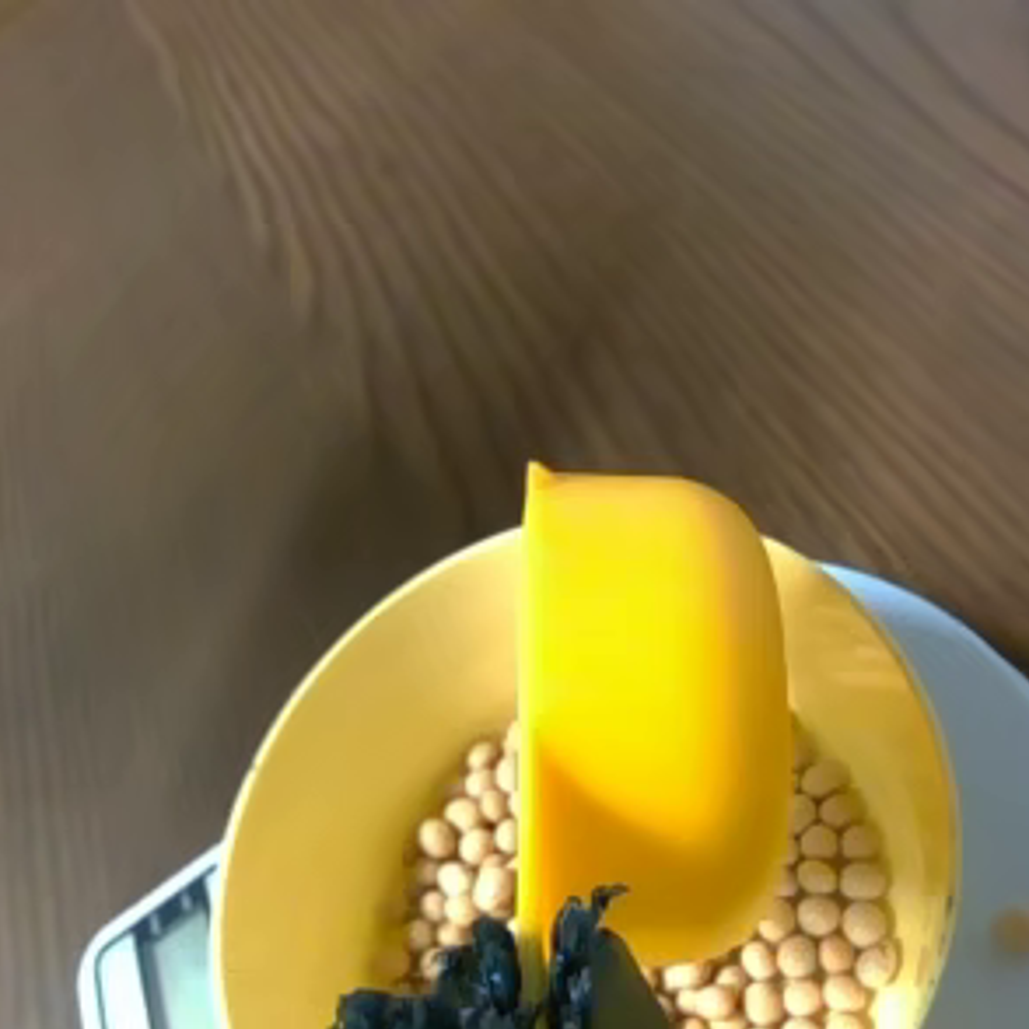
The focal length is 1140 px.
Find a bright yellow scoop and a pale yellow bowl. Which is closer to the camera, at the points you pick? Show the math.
Bright yellow scoop: pixel (659, 736), depth ≈ 12.7 cm
Pale yellow bowl: pixel (400, 698), depth ≈ 21.5 cm
Compare the depths: 12.7 < 21.5
Closer: bright yellow scoop
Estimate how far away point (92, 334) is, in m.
0.481
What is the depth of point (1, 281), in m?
0.543
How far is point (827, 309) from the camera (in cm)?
32.0
